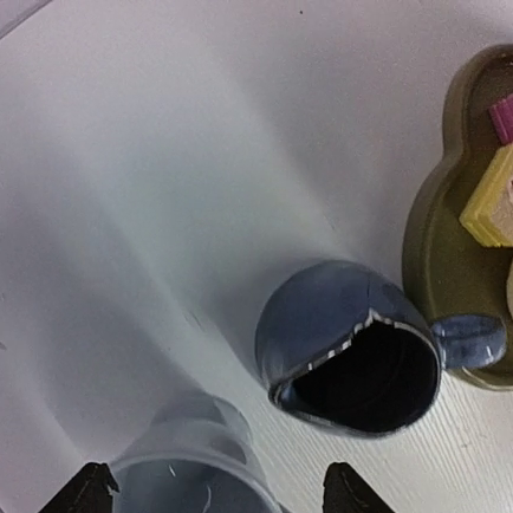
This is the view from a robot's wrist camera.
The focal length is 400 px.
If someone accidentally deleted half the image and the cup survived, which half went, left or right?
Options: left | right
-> left
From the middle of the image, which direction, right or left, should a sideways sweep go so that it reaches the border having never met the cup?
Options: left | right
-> left
